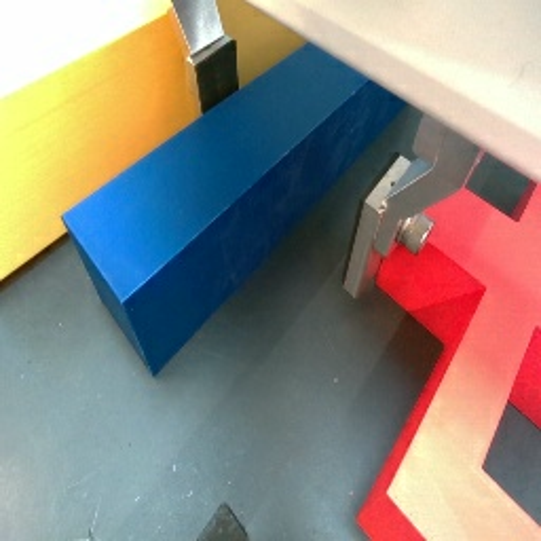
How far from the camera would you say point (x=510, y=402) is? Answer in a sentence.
From where the picture was taken, point (x=510, y=402) is about 116mm away.
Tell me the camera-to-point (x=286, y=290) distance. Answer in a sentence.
The z-distance from the camera to point (x=286, y=290) is 136mm.
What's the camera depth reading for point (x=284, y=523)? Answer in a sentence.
The estimated depth of point (x=284, y=523) from the camera is 98mm.
